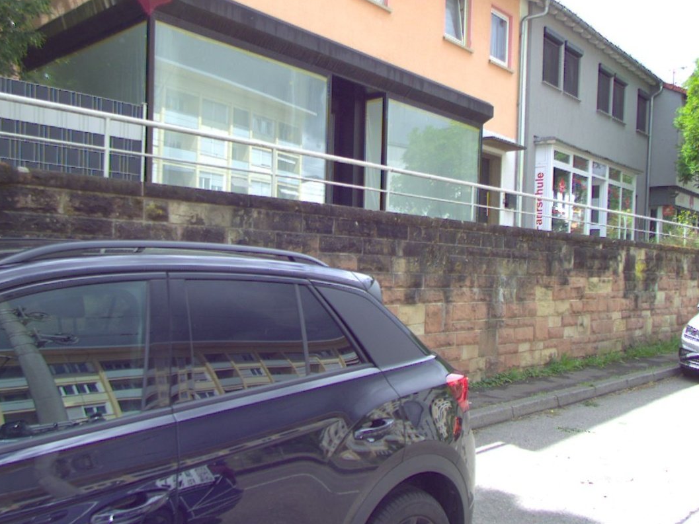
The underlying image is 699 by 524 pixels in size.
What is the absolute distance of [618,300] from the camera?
35.7 feet

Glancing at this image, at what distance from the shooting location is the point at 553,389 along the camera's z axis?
25.3 ft

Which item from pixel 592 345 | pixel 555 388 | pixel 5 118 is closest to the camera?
pixel 5 118

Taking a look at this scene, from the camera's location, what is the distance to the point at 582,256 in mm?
9763

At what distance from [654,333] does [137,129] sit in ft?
30.4

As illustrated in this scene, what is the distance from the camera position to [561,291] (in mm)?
9405

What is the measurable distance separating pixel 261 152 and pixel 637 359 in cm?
660

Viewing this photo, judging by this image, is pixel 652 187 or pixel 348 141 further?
pixel 652 187

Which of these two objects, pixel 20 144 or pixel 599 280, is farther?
pixel 599 280

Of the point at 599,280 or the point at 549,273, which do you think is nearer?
the point at 549,273

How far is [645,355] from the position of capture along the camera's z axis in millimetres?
11175

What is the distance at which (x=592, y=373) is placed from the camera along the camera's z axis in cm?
911

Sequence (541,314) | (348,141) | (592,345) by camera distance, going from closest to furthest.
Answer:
(541,314), (592,345), (348,141)

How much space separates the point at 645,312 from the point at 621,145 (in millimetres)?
11907

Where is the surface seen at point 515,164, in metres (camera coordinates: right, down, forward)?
(3.97, -2.29, 16.69)

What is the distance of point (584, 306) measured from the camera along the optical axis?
9.95m

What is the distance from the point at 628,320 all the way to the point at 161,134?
25.9 ft

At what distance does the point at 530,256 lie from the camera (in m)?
8.65

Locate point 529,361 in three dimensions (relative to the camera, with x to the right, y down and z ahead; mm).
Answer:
(2267, 1234, 8733)

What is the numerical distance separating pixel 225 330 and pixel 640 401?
6.48 metres

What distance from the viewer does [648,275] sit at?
1180 centimetres

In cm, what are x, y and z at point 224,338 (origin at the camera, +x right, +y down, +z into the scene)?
(-59, 34, 301)

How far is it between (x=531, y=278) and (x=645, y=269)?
399cm
